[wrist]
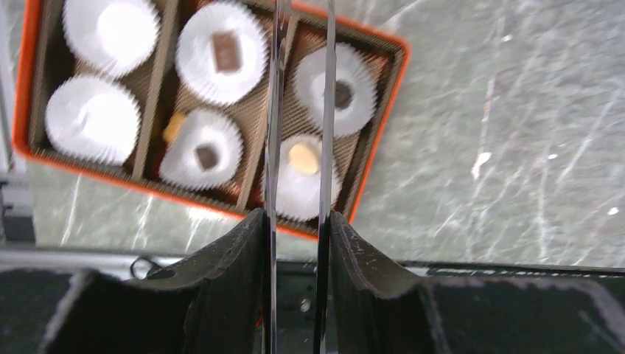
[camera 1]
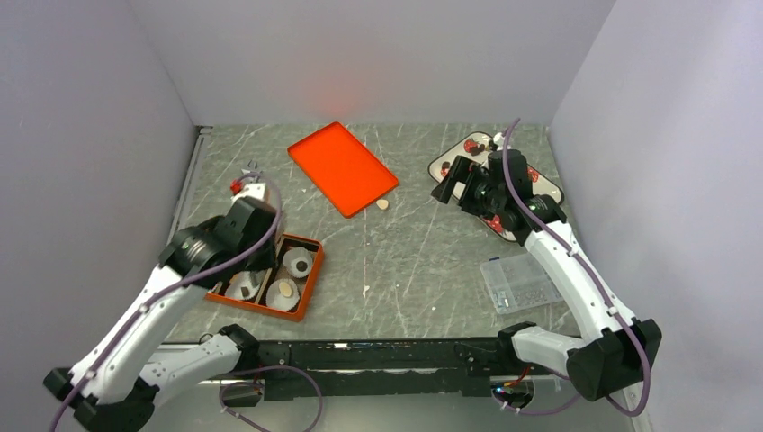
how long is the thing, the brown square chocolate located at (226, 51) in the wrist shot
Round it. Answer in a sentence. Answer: End to end, the brown square chocolate located at (226, 51) in the wrist shot spans about 4 cm.
